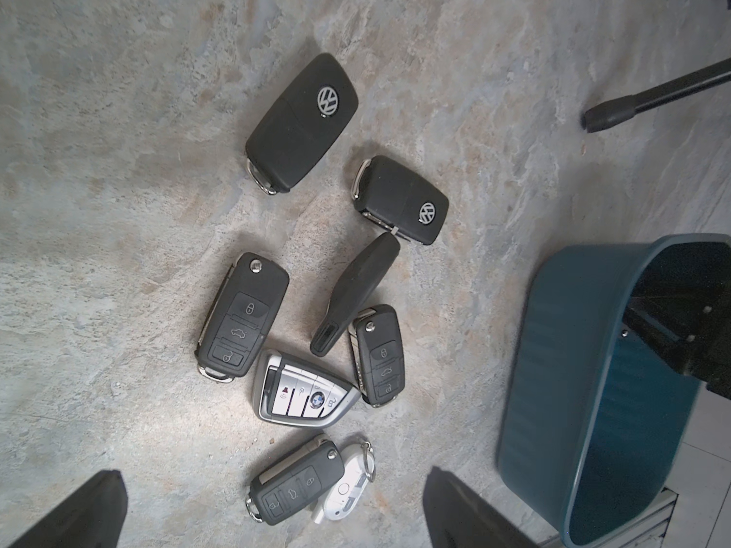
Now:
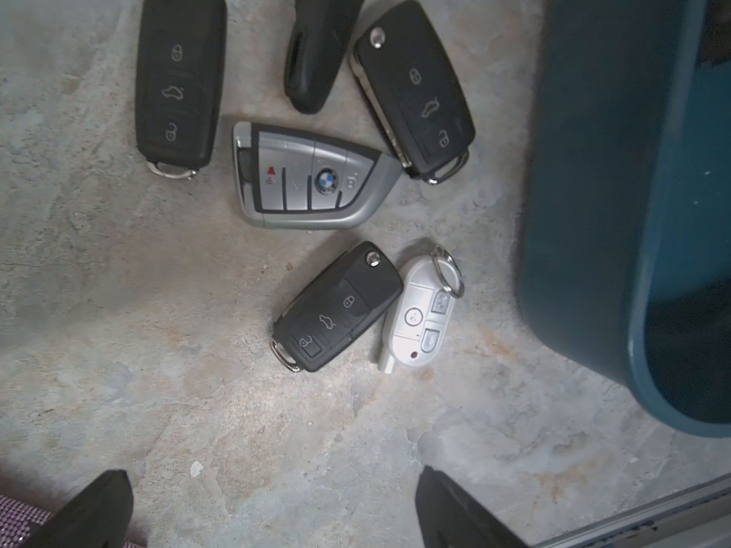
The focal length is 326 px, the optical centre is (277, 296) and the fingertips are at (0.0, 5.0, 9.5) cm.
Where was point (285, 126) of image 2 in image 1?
[300, 356]
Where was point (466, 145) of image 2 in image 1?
[398, 393]
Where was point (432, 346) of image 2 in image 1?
[348, 507]
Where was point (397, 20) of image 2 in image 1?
[383, 320]
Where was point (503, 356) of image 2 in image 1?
[383, 508]
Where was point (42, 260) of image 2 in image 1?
[71, 416]
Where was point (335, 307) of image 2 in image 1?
[300, 485]
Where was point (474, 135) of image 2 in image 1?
[403, 386]
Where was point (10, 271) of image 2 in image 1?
[34, 422]
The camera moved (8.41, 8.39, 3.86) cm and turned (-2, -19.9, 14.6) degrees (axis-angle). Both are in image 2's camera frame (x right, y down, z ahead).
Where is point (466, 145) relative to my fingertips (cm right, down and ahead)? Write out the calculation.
Match in image 1: (398, 393)
Lens distortion: small, but non-square pixels can throw off triangulation
Estimated depth ≈ 14.2 cm
Right of the camera ≈ 8.3 cm
Down from the camera ≈ -6.2 cm
Offset = (right, down, depth) - fingertips = (8.3, -6.2, 14.2) - (0.0, 5.0, 9.5) = (8.3, -11.2, 4.7) cm
Between the fingers? no
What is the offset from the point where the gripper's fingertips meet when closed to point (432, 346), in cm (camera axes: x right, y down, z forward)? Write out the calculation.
Match in image 1: (348, 507)
Lens distortion: small, but non-square pixels can throw off triangulation
Estimated depth ≈ 16.5 cm
Right of the camera = (x - centre x) * depth / focal length = (432 - 277) * 16.5 / 326 = 7.8 cm
Down from the camera = (y - centre y) * depth / focal length = (346 - 296) * 16.5 / 326 = 2.5 cm
Offset = (right, down, depth) - fingertips = (7.8, 2.5, 16.5) - (0.0, 5.0, 9.5) = (7.8, -2.5, 7.0) cm
Between the fingers? no
